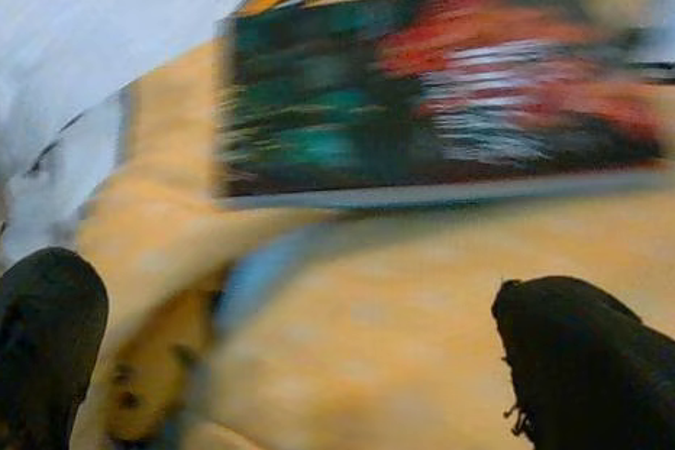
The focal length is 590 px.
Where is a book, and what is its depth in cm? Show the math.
Position in the image: (481, 90)
Opposite edges: (223, 116), (628, 75)
Apparent size = √((628 - 223)² + (116 - 75)²) = 407 px
Actual size ≈ 17.9 cm
Depth = focal length · actual size / apparent size = 590 · 17.9 / 407 = 25.9 cm
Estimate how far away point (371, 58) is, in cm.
28.2
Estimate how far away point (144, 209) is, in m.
0.261
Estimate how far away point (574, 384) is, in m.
0.080
